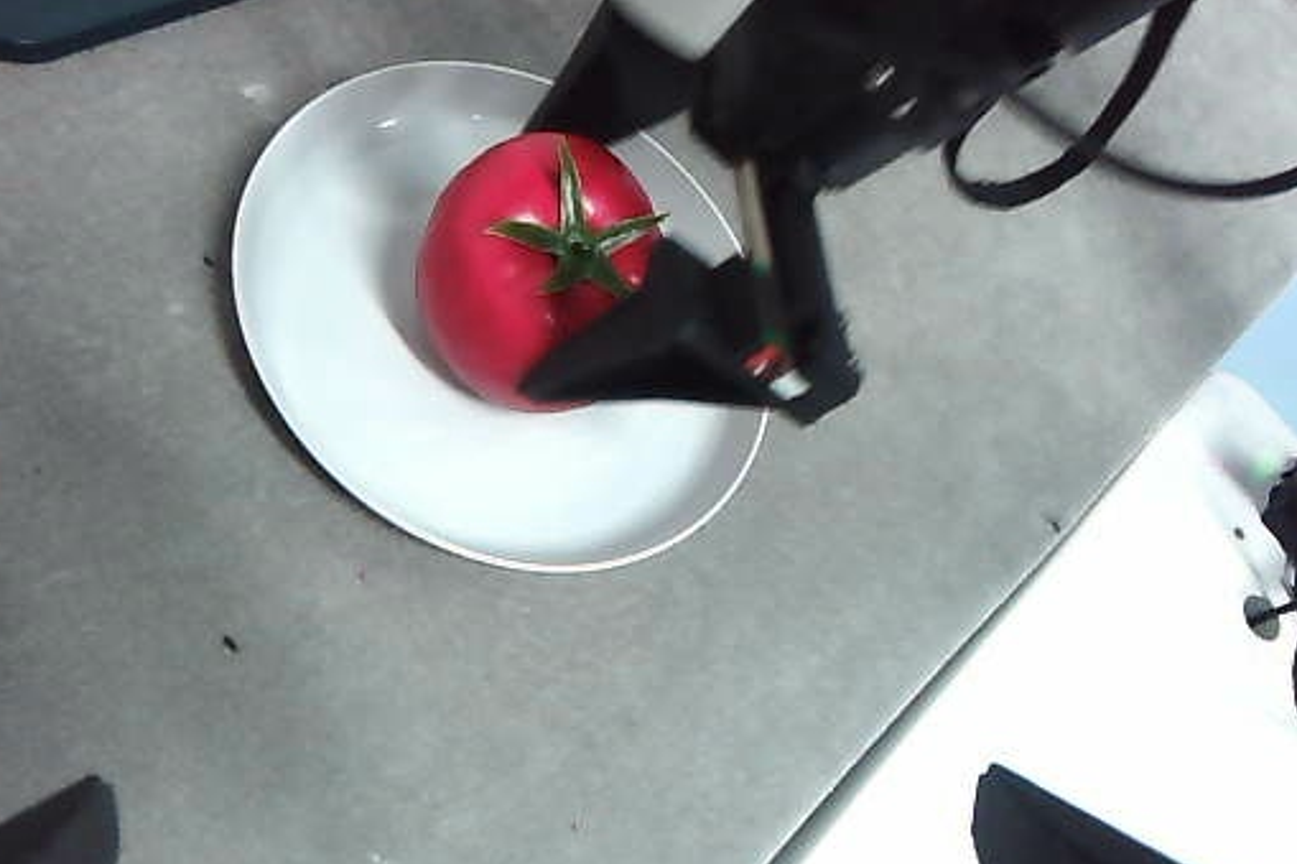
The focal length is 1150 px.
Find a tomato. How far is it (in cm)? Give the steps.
Position in the image: (544, 230)
Edge pixels: (461, 378), (595, 143)
Span in the image = √((595 − 461)² + (378 − 143)²) = 271 px
Actual span ≈ 8.1 cm
Distance from the camera = focal length × actual span ÷ span in the image = 1150 × 8.1 ÷ 271 = 34.4 cm
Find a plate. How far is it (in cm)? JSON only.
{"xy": [584, 490], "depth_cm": 38.3}
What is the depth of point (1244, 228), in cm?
58.6
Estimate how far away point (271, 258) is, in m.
0.36
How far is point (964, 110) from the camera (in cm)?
30.2
